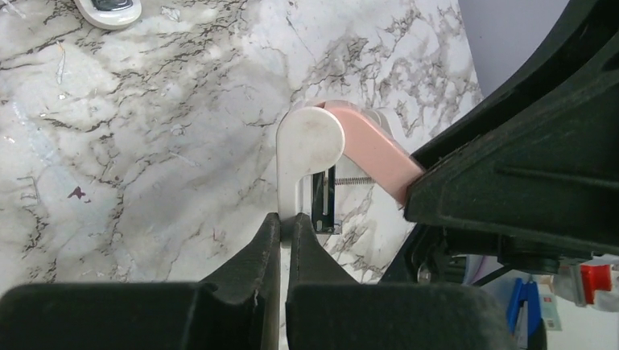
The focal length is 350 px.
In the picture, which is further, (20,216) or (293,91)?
(293,91)

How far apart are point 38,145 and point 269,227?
0.116 m

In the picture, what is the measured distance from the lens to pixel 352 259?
313 mm

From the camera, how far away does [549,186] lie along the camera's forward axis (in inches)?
4.71

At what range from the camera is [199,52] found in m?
0.215

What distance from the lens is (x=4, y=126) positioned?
14.6 cm

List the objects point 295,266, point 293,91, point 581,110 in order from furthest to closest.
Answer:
point 293,91
point 581,110
point 295,266

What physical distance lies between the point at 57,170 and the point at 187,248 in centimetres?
7.7

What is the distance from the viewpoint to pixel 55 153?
0.521ft

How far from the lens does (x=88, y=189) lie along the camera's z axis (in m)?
0.167

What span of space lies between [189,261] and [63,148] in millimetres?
88

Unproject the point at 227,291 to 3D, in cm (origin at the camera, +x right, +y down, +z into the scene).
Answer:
(-1.7, 2.4, 7.1)

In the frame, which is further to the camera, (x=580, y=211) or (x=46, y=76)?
(x=46, y=76)

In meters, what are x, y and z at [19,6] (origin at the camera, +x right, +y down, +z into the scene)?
(-0.129, -0.075, 0.152)

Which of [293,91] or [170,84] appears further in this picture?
[293,91]

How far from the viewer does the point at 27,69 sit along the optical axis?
0.153 metres

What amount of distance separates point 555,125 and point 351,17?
10.38 inches

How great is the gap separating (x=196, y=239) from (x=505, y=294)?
621mm

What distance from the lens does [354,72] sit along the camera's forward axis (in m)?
0.334

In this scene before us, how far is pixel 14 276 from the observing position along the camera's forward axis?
0.145 m

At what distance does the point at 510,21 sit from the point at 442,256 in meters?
0.388

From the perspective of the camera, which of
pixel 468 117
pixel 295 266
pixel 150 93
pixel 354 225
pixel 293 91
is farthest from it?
pixel 354 225

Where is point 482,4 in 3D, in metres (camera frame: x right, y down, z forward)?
(0.273, -0.269, 0.550)
